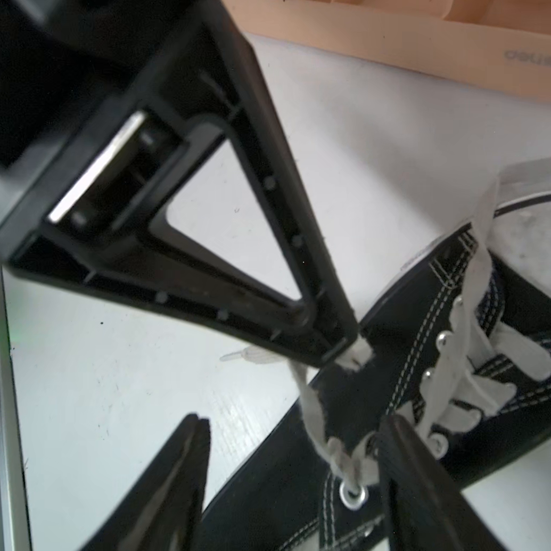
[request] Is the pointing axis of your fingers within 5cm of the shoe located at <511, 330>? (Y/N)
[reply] N
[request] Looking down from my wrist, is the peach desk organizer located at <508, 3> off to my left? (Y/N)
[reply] N
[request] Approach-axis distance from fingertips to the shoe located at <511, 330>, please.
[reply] about 4.6cm
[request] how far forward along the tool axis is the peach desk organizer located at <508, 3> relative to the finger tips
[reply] about 20.3cm
